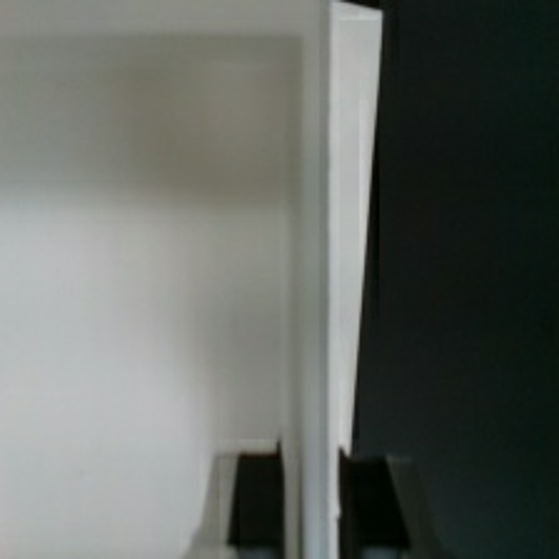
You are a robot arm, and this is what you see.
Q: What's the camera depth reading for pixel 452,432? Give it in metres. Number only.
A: 0.191
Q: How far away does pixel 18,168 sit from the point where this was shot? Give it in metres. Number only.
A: 0.131
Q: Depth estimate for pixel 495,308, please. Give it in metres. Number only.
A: 0.186
